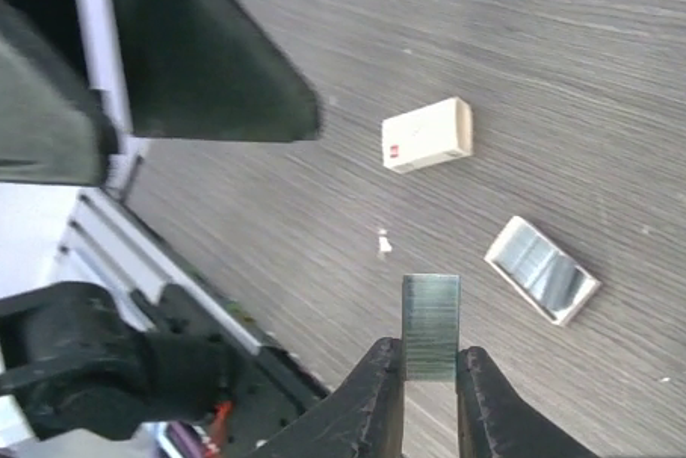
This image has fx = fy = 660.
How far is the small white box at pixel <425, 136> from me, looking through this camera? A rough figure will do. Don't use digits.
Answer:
thirty-eight centimetres
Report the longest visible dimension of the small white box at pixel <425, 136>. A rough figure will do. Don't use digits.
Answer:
six centimetres
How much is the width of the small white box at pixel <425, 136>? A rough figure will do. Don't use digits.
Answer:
three centimetres
